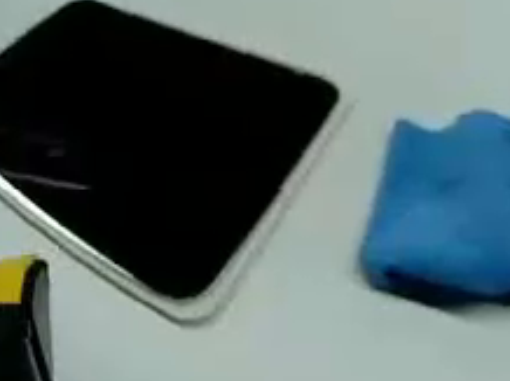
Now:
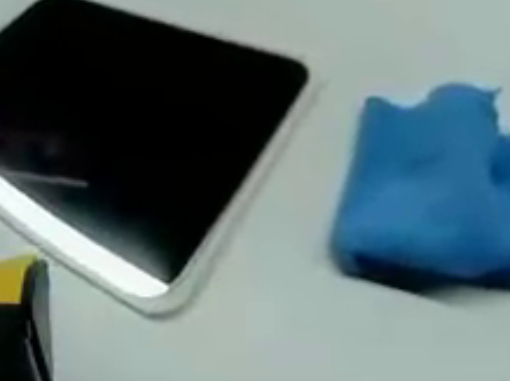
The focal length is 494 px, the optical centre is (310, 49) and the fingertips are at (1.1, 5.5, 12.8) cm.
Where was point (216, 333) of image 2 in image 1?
[241, 341]
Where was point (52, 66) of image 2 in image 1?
[80, 70]
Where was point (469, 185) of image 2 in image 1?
[494, 208]
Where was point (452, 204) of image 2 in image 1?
[478, 225]
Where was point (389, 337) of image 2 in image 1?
[407, 351]
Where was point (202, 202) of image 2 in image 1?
[235, 212]
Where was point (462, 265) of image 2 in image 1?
[486, 283]
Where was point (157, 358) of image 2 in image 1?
[180, 363]
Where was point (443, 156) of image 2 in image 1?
[469, 179]
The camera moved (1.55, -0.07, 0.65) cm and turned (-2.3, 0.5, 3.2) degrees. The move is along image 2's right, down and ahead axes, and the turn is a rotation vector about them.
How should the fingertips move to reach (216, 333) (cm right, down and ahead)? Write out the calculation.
Match in image 1: (241, 341)
Lens distortion: too large to triangulate
Estimated depth ≈ 16.7 cm
Right of the camera ≈ -3.7 cm
Down from the camera ≈ 11.0 cm
From the fingertips = (right, down, depth) - fingertips = (-3.7, 11.0, 16.7) - (1.1, 5.5, 12.8) = (-4.8, 5.5, 3.9) cm
Between the fingers? no
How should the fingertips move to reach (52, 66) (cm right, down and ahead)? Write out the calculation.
Match in image 1: (80, 70)
Lens distortion: too large to triangulate
Estimated depth ≈ 28.3 cm
Right of the camera ≈ -16.4 cm
Down from the camera ≈ 1.1 cm
From the fingertips = (right, down, depth) - fingertips = (-16.4, 1.1, 28.3) - (1.1, 5.5, 12.8) = (-17.5, -4.4, 15.5) cm
Between the fingers? no
